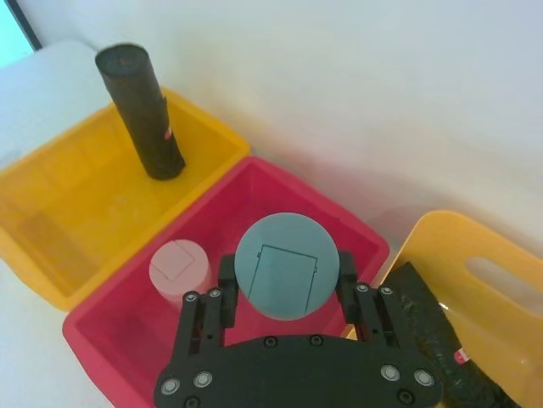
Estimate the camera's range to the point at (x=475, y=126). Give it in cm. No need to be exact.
24 centimeters
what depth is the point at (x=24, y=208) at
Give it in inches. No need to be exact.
15 inches
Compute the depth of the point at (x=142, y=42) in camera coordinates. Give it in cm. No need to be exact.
48 centimeters
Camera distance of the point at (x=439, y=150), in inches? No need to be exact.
11 inches
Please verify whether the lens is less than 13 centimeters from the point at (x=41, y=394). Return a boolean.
false
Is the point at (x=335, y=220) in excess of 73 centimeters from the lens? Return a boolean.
false
